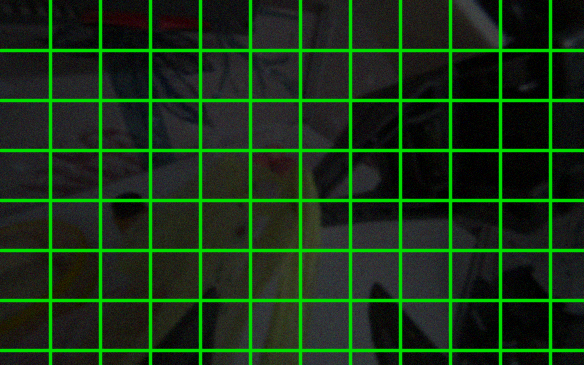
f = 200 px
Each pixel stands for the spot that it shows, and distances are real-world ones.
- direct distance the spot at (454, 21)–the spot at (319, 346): 402 mm
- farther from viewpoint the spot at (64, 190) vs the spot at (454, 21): the spot at (64, 190)
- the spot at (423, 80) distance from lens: 87 mm
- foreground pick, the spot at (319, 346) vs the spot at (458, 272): the spot at (319, 346)
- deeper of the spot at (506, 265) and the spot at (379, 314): the spot at (506, 265)
